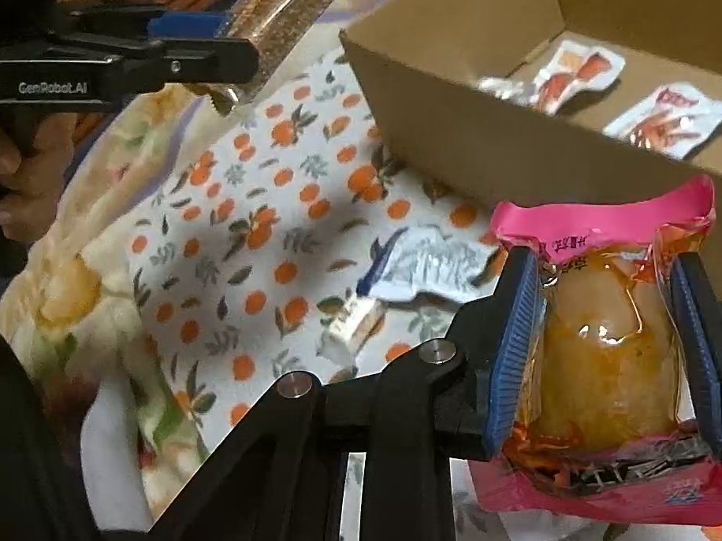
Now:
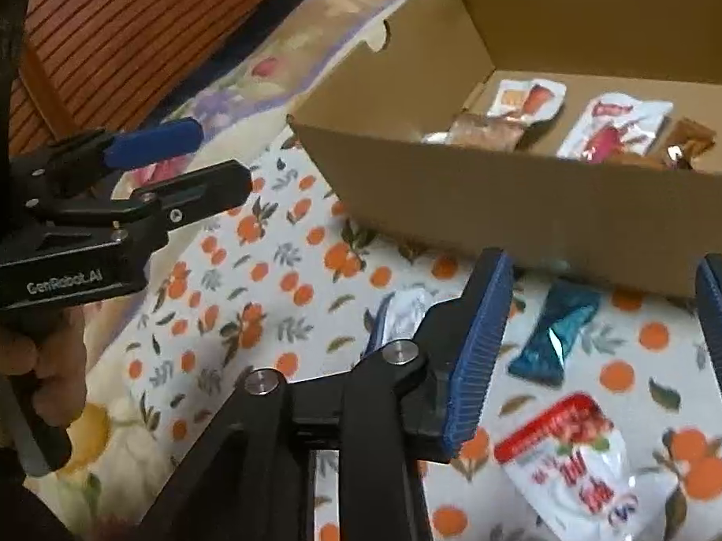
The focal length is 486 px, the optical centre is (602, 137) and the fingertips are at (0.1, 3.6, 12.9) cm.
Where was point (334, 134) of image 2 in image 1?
[383, 58]
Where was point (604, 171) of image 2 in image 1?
[644, 157]
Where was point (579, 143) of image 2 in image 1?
[630, 124]
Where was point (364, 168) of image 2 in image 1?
[406, 99]
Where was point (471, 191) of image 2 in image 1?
[507, 147]
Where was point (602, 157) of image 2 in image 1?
[644, 143]
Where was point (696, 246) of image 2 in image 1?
[719, 257]
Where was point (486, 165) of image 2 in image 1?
[528, 124]
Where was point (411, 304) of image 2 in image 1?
[420, 243]
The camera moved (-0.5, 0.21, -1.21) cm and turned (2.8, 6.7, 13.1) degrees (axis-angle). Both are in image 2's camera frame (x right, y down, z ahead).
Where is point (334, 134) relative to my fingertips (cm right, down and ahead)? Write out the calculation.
In image 1: (383, 58)
Lens distortion: too large to triangulate
Depth by eye ~ 26.8 cm
Right of the camera ~ -16.6 cm
Down from the camera ~ -0.2 cm
From the fingertips = (right, down, depth) - fingertips = (-16.6, -0.2, 26.8) - (0.1, 3.6, 12.9) = (-16.7, -3.8, 13.9) cm
Between the fingers? no
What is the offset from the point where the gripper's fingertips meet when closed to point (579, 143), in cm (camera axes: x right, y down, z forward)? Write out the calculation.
In image 1: (630, 124)
Lens distortion: small
Corrected for the turn = (630, 124) rotated by (-2.8, -6.7, -13.1) degrees = (573, 148)
Disparity in x = 573 - 579 = -6 px, too small to triangulate
Depth by eye ~ 39.2 cm
Right of the camera = (x - centre x) * depth / focal length = (579 - 602) * 39.2 / 486 = -1.9 cm
Down from the camera = (y - centre y) * depth / focal length = (143 - 137) * 39.2 / 486 = 0.5 cm
From the fingertips = (right, down, depth) - fingertips = (-1.9, 0.5, 39.2) - (0.1, 3.6, 12.9) = (-2.0, -3.1, 26.3) cm
Between the fingers? no
